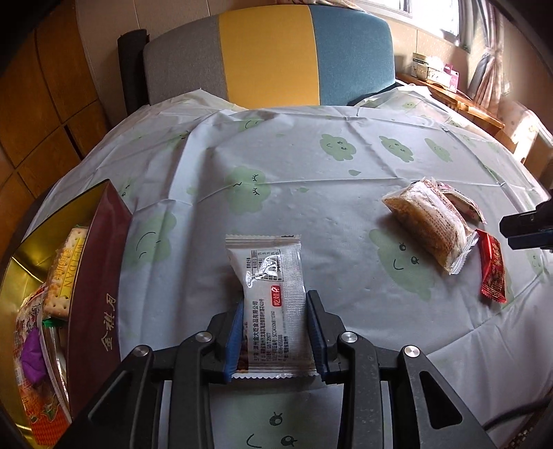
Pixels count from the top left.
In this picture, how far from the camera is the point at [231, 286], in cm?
13.5
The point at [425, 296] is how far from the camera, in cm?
11.9
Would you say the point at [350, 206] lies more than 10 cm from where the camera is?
yes
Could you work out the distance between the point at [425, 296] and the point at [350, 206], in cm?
9.8
